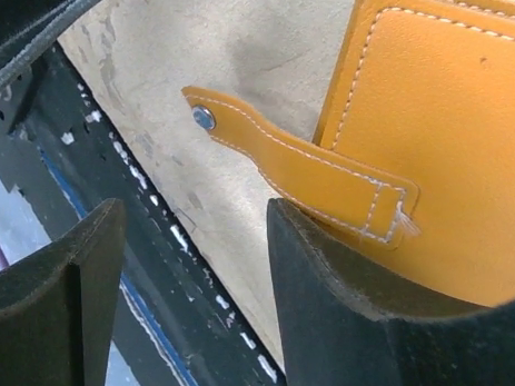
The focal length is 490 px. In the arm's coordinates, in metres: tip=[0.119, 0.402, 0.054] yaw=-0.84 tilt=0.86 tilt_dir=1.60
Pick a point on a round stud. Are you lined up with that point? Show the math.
Round stud: pixel (202, 115)
Going straight down, the gripper lands at: (275, 163)
Offset right in the picture ≈ -0.012 m
Offset up in the picture ≈ 0.023 m
Picture right, in the arm's axes = (cos(yaw), sin(yaw)) = (cos(-0.84), sin(-0.84)) = (0.667, -0.745)
Picture up, in the arm's axes = (-sin(yaw), cos(yaw)) = (0.745, 0.667)
Move = offset right * picture right + offset up * picture up = -0.012 * (0.667, -0.745) + 0.023 * (0.745, 0.667) = (0.009, 0.024) m
New position = tip + move = (0.119, 0.402) + (0.009, 0.024) = (0.128, 0.426) m
Distance to move = sqrt(0.009^2 + 0.024^2) = 0.026 m
Lined up (within 0.02 m)? 0.026 >= 0.02, so no
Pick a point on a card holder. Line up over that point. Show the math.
Card holder: pixel (477, 168)
Going straight down, the gripper lands at: (275, 163)
Offset right in the picture ≈ 0.070 m
Offset up in the picture ≈ 0.024 m
Picture right, in the arm's axes = (cos(yaw), sin(yaw)) = (cos(-0.84), sin(-0.84)) = (0.667, -0.745)
Picture up, in the arm's axes = (-sin(yaw), cos(yaw)) = (0.745, 0.667)
Move = offset right * picture right + offset up * picture up = 0.070 * (0.667, -0.745) + 0.024 * (0.745, 0.667) = (0.065, -0.036) m
New position = tip + move = (0.119, 0.402) + (0.065, -0.036) = (0.184, 0.366) m
Distance to move = sqrt(0.065^2 + (-0.036)^2) = 0.074 m
Lined up to begin with (within 0.02 m)? 0.074 >= 0.02, so no
